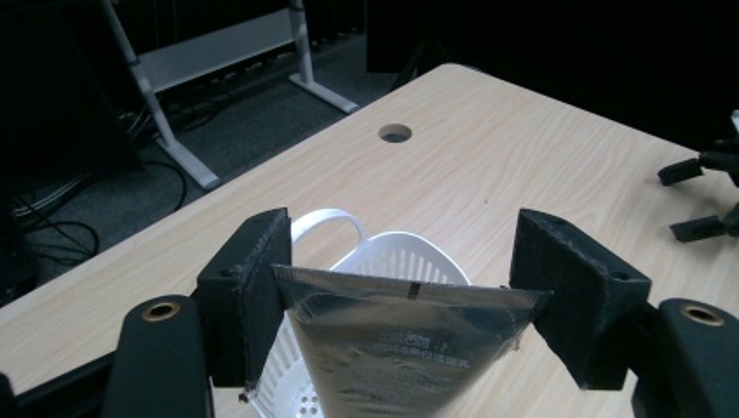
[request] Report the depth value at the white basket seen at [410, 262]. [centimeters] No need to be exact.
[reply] roughly 31 cm
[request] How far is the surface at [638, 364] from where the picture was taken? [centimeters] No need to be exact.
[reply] roughly 7 cm
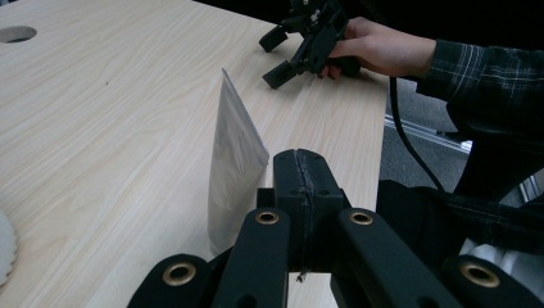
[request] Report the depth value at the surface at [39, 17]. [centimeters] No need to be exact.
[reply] roughly 42 cm
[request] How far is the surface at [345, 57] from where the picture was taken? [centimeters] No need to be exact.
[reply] roughly 40 cm
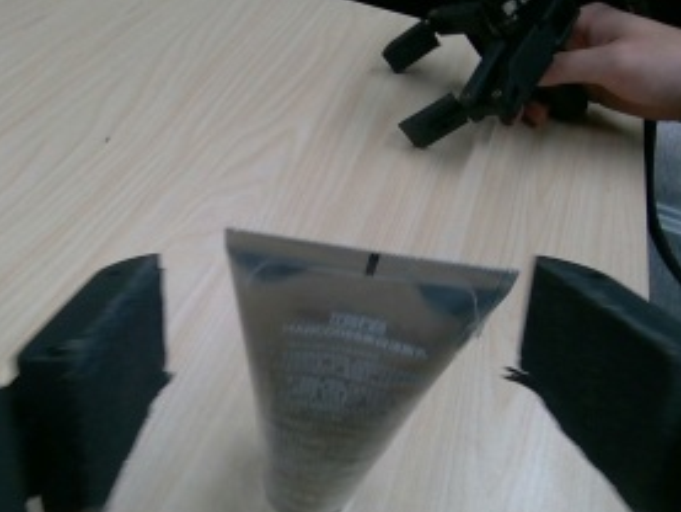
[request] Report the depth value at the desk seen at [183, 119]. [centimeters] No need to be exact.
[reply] roughly 36 cm
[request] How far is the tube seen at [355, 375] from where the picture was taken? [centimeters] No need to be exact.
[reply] roughly 13 cm
